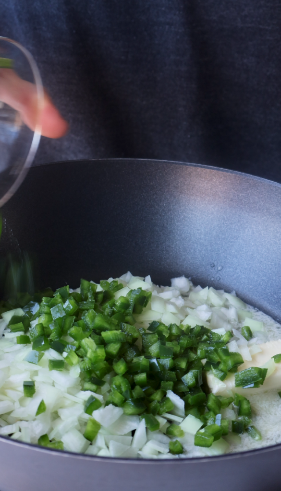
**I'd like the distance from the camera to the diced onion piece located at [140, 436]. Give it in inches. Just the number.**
14.9

